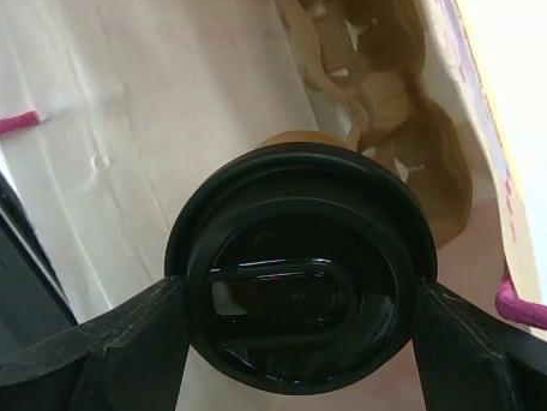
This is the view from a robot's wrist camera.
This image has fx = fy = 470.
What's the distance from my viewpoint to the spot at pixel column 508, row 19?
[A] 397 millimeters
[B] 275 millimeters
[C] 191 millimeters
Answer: [A] 397 millimeters
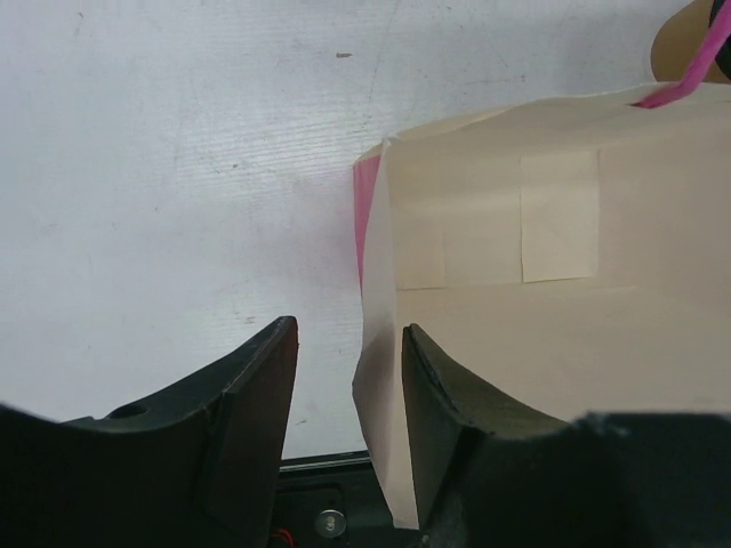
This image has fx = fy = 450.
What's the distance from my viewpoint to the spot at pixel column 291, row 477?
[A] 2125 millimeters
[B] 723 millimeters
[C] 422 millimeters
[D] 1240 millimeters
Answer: [C] 422 millimeters
